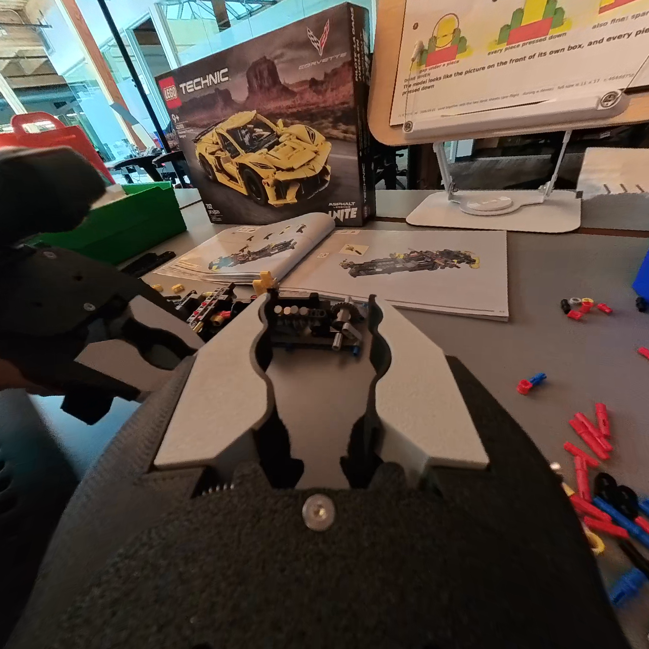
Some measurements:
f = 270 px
Estimate the camera's range to point (60, 105).
A: 852 cm
B: 467 cm
C: 141 cm
D: 257 cm
Answer: B: 467 cm
Taking depth into account, what's the distance between point (522, 404) and point (388, 297)?
A: 2 cm
B: 4 cm
C: 8 cm
D: 16 cm
Answer: D: 16 cm
what is distance between point (536, 297) and point (60, 105)
A: 747 cm
B: 315 cm
C: 1151 cm
D: 485 cm
Answer: A: 747 cm
camera to point (210, 424) distance pls
A: 3 cm
B: 7 cm
Answer: B: 7 cm
Compared to point (472, 388), how much farther from the lens is point (638, 229)?
A: 24 cm
B: 16 cm
Answer: A: 24 cm
If you measured from the camera, would point (522, 404) or point (536, 297) be closer?
A: point (522, 404)
B: point (536, 297)
Answer: A: point (522, 404)
